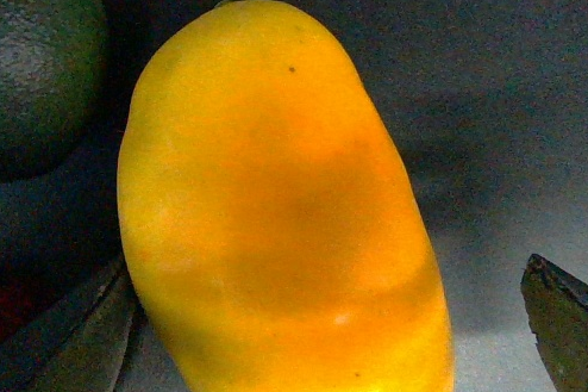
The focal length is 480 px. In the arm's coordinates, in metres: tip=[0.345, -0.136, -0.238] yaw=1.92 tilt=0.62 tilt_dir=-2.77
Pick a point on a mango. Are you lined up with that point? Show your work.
Mango: pixel (280, 226)
Spot straight below the gripper: (316, 266)
Error right in the image ≈ -0.007 m
Error up in the image ≈ 0.010 m
Image right, in the arm's axes = (cos(yaw), sin(yaw)) = (cos(1.92), sin(1.92)) = (-0.342, 0.940)
Image up, in the arm's axes = (-sin(yaw), cos(yaw)) = (-0.940, -0.342)
Move = error right × image right + error up × image up = -0.007 × (-0.342, 0.940) + 0.010 × (-0.940, -0.342) = (-0.007, -0.010) m
Goal = tip + move = (0.345, -0.136) + (-0.007, -0.010) = (0.338, -0.146) m
Length of the move = √((-0.007)² + (-0.010)²) = 0.012 m
Lined up (within 0.02 m)? 0.012 < 0.02, so yes
